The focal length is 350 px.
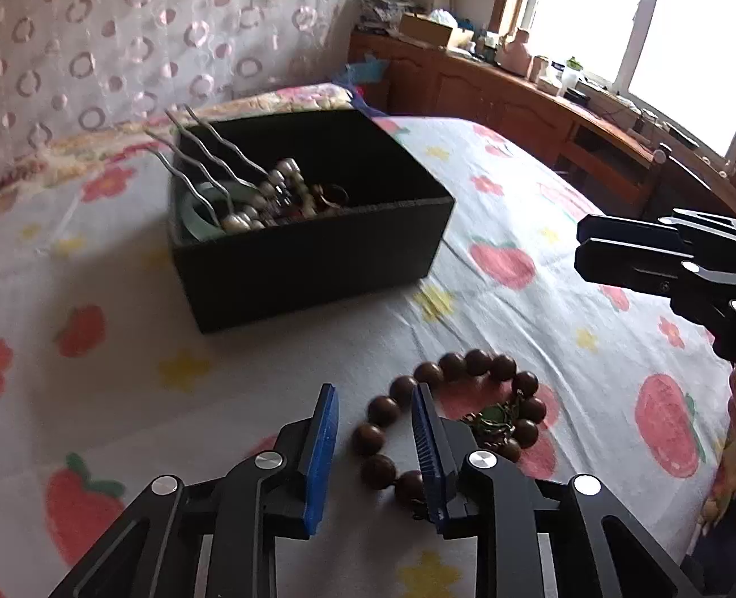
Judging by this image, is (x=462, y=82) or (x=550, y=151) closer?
(x=550, y=151)

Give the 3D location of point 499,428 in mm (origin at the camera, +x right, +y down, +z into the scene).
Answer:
(56, 55, 134)

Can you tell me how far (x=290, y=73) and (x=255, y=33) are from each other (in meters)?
0.347

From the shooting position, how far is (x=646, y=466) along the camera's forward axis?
0.134 m

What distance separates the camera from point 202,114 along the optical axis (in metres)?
1.001

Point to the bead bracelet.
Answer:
(450, 415)

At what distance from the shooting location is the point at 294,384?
0.481 feet

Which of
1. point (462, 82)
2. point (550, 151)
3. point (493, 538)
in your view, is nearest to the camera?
point (493, 538)

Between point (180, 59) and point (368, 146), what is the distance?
1889 mm

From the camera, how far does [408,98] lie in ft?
5.307

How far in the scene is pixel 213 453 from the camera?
0.119m

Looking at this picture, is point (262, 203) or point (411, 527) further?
point (262, 203)

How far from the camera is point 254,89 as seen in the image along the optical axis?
169.0 centimetres

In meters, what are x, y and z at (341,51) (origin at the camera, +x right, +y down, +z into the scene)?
(-0.175, -1.543, 1.764)

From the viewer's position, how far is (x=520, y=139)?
1.207 meters

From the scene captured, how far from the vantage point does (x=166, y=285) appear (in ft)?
0.557

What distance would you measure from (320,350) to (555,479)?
0.421ft

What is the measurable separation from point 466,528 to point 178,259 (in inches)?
4.96
